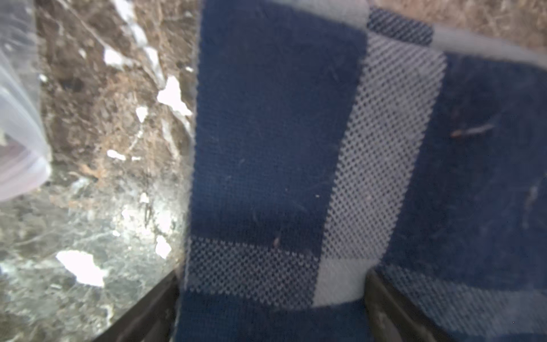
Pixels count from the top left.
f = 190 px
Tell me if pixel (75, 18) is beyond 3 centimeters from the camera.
yes
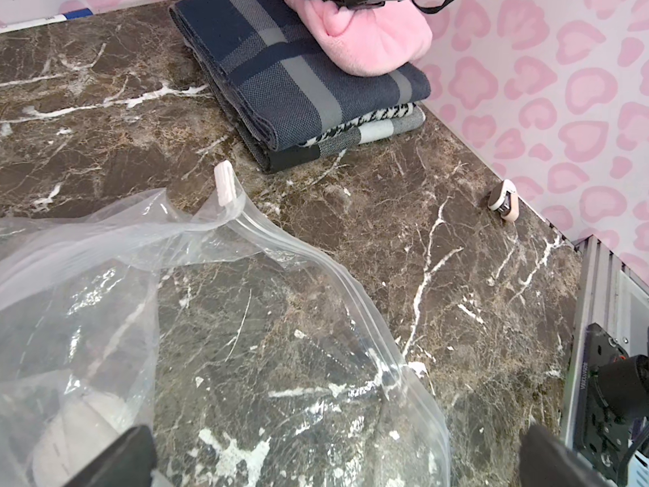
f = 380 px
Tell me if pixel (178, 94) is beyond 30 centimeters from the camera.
yes
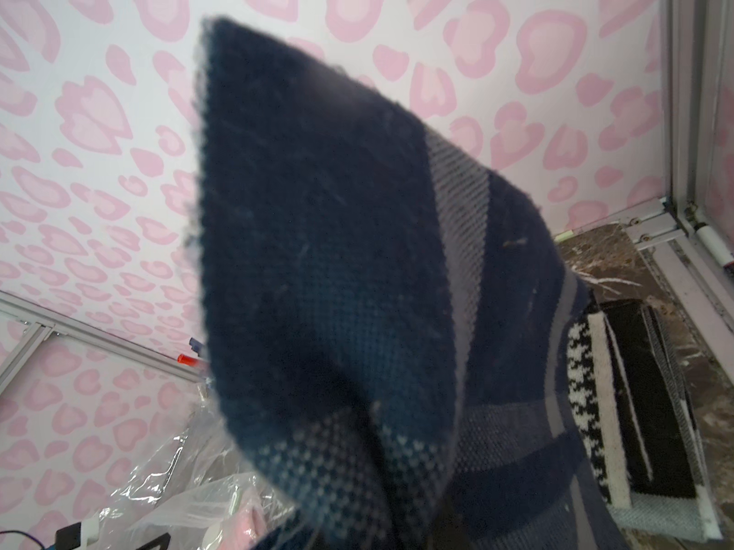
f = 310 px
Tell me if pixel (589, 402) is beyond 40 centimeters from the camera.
no
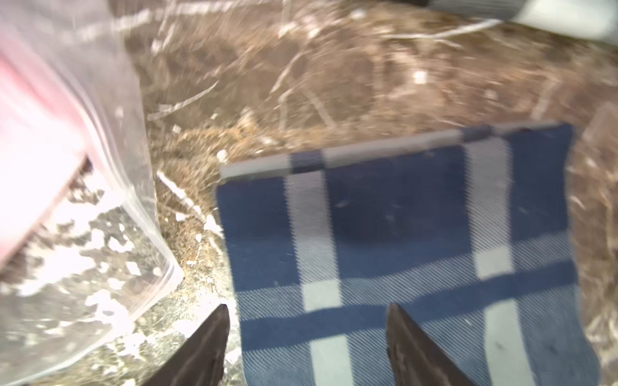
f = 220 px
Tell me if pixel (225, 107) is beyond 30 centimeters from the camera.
no
